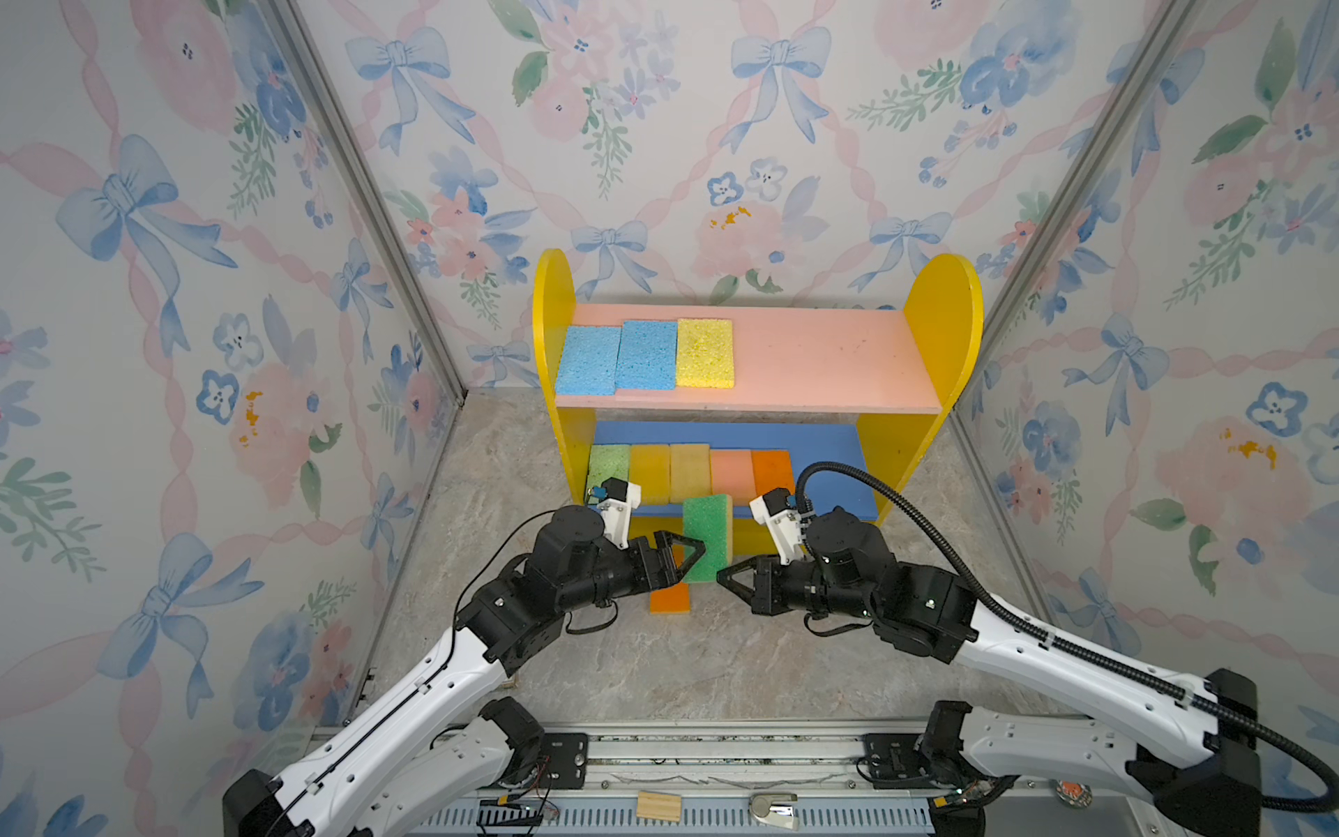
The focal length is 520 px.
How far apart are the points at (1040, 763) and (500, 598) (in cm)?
59.7
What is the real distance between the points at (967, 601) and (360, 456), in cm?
92.5
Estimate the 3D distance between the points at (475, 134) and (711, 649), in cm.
92.0
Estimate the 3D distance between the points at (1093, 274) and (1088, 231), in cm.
7.7
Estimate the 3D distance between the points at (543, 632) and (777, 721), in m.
0.47
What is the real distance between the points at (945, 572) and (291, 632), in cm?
84.5
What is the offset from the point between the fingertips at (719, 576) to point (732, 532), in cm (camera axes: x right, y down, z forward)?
2.0, -5.4, 2.0
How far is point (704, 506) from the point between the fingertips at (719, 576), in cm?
9.6
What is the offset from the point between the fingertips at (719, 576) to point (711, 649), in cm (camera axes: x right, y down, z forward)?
0.1, 16.4, 17.6
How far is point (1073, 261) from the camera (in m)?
0.91
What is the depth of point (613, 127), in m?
0.84
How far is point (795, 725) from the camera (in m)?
0.80
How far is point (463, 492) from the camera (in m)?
1.05
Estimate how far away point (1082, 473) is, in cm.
89.5
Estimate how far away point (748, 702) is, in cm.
81.2
